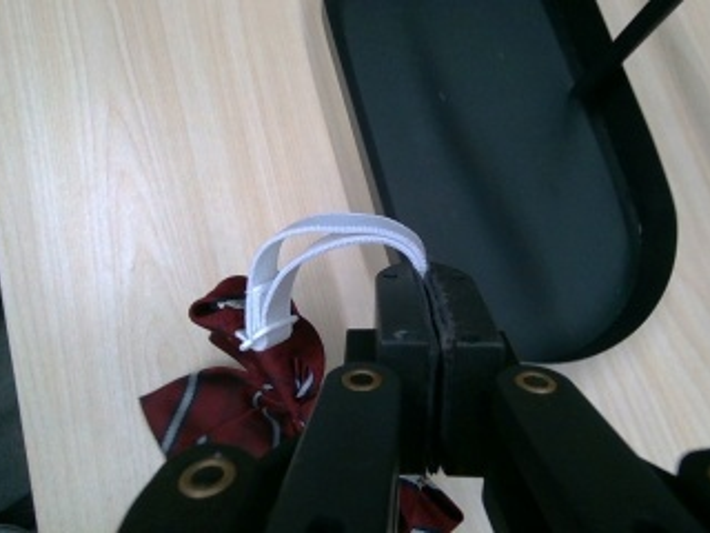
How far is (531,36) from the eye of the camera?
0.298m

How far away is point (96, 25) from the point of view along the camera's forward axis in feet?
0.927

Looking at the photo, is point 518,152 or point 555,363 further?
point 518,152

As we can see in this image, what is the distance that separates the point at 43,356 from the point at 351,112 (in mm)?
205

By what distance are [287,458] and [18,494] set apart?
32.5cm

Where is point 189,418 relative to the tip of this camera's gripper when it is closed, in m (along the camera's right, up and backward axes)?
(-0.091, -0.066, -0.120)

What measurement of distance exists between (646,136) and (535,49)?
0.088m

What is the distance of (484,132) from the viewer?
28.3 cm

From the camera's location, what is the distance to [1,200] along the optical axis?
25.7 centimetres

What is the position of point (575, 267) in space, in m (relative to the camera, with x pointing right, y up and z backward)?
(0.126, -0.001, -0.270)

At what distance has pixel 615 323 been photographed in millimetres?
263

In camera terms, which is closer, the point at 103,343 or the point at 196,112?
the point at 103,343

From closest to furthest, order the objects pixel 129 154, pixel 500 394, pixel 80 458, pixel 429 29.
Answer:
pixel 500 394 < pixel 80 458 < pixel 129 154 < pixel 429 29

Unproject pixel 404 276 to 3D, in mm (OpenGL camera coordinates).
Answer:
(11, -2, -107)

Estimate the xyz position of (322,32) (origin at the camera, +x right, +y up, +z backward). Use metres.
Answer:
(-0.019, 0.142, -0.292)

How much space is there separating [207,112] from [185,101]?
0.047ft

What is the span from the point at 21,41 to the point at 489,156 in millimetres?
274

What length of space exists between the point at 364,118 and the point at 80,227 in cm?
16.4

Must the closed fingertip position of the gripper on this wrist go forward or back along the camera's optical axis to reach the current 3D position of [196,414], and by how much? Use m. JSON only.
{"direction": "forward", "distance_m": 0.120}

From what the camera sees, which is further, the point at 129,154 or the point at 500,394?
the point at 129,154

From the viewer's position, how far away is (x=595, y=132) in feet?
0.939

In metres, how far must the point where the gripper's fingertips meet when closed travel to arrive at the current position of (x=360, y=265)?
0.152

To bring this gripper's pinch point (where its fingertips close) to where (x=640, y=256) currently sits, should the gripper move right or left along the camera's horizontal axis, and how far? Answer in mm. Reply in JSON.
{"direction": "right", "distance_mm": 152}

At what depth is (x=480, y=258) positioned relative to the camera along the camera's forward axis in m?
0.268

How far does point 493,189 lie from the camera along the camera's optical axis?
0.276 m

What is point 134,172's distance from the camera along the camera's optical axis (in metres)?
0.266

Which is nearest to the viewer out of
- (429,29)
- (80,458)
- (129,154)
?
(80,458)
